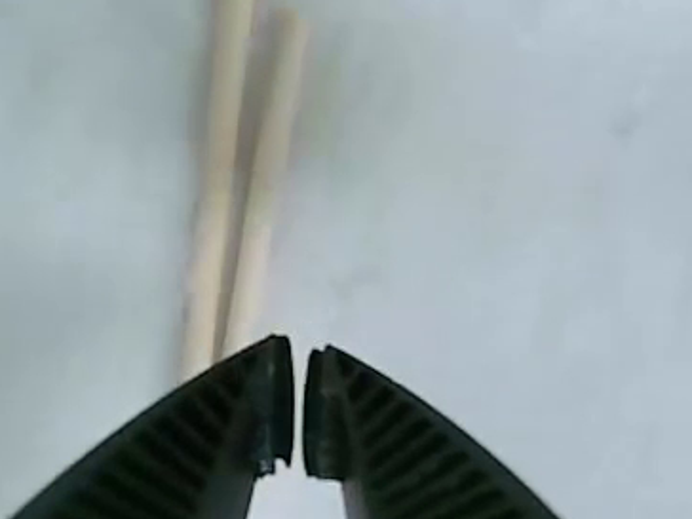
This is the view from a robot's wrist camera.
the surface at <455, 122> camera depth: 15.7 centimetres
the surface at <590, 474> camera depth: 17.3 centimetres
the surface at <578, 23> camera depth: 15.6 centimetres
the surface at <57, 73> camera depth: 15.0 centimetres
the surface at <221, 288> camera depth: 16.0 centimetres
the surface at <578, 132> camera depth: 15.9 centimetres
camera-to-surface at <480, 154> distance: 15.9 centimetres
